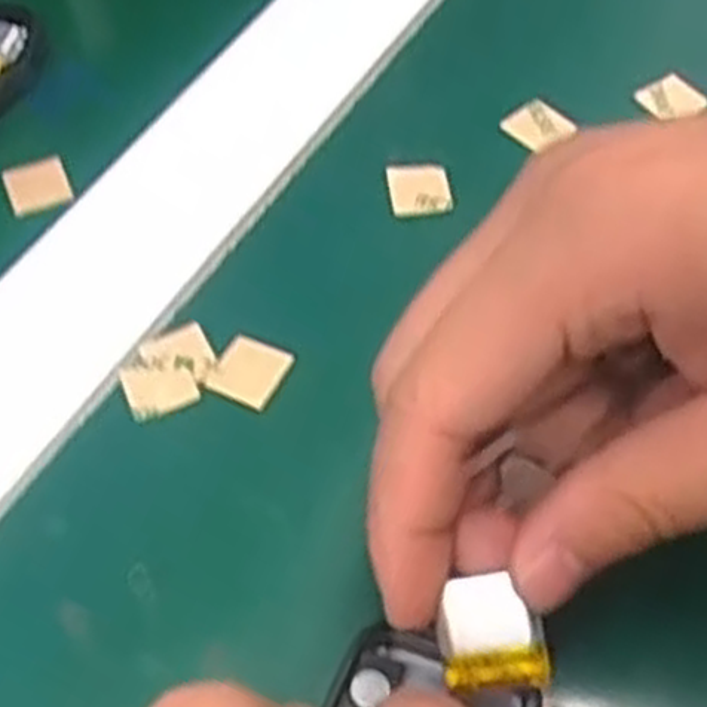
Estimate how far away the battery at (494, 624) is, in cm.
20.9
